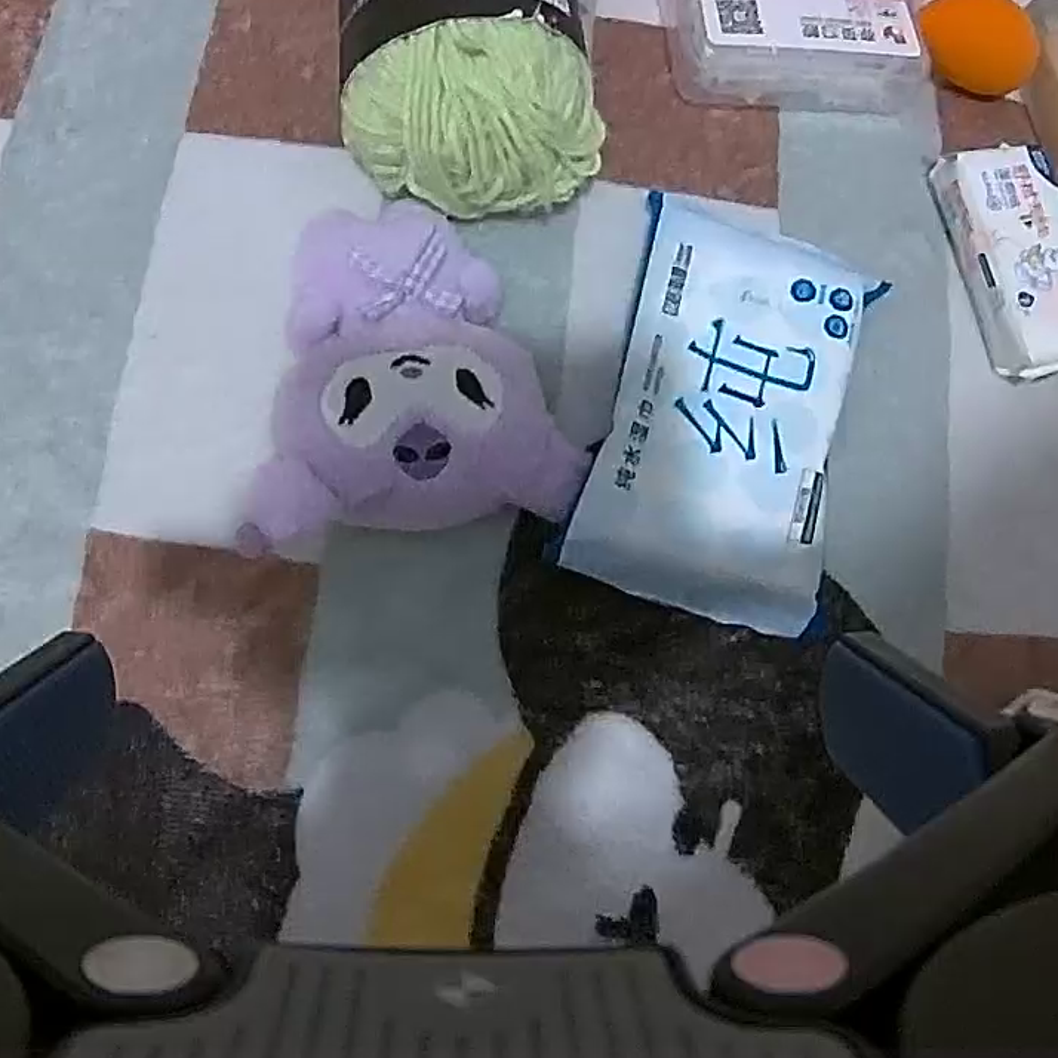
Quick check: how far is the small tissue pack seen at 706,485 from the green yarn ball seen at 474,117, in mm?
Somewhere around 122 millimetres.
Judging by the image, how wide do you think the small tissue pack seen at 706,485 is, in mm?
Close to 64 millimetres.
Estimate the camera's range to the small tissue pack seen at 706,485. (in mm)
309 millimetres from the camera.
Where along the depth axis is the purple plush toy, counting from the camera, in mm?
I'd estimate 294 millimetres.
